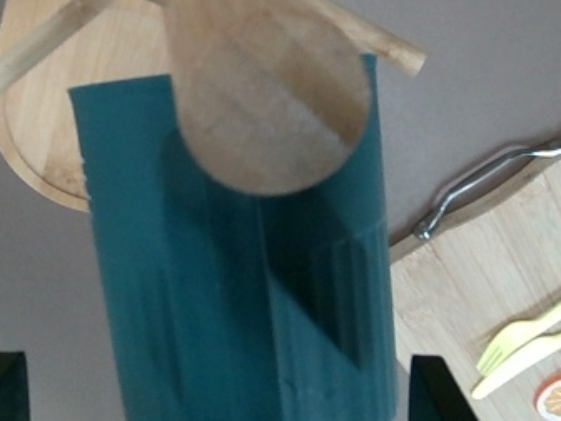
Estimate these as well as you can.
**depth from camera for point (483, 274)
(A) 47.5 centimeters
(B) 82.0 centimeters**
(A)

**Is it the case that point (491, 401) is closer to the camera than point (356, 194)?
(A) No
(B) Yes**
(A)

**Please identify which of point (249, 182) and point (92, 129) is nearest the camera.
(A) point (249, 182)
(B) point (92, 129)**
(A)

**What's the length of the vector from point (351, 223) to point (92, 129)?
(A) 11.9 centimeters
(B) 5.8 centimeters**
(B)

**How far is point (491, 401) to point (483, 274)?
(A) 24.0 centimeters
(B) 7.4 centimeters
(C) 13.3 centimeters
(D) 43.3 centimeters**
(C)

